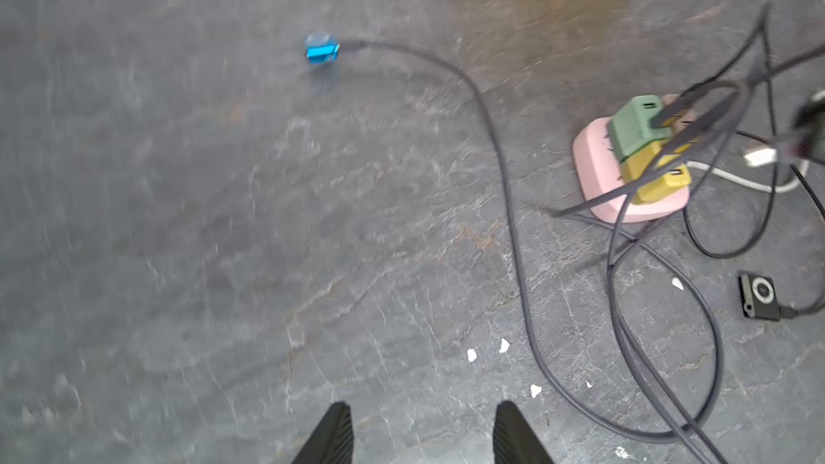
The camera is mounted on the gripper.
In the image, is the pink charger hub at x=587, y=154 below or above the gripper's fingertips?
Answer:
Above
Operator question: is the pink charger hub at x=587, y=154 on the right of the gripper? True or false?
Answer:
True
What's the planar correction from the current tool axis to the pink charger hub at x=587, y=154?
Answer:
Right: 0.17 meters and down: 0.03 meters
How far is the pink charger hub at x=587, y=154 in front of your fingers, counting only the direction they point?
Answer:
0.29 meters
